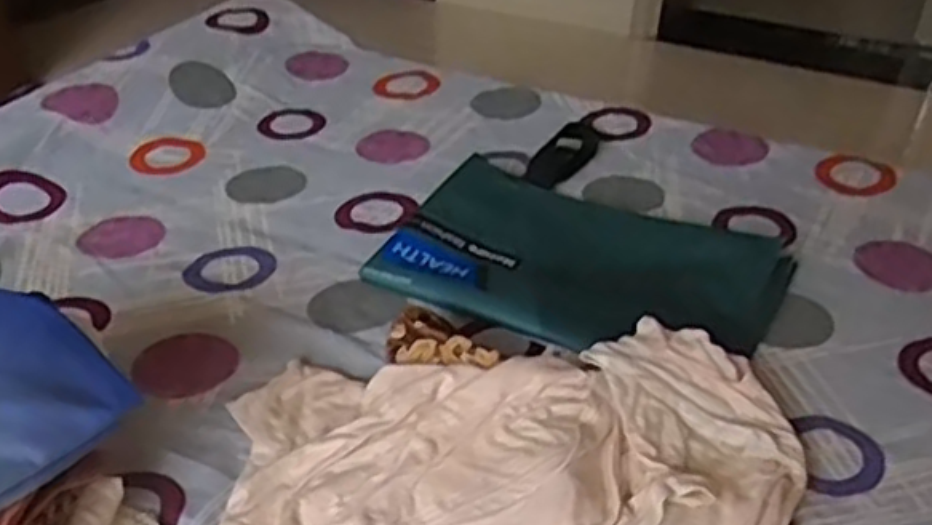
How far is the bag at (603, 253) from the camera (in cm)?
95.5
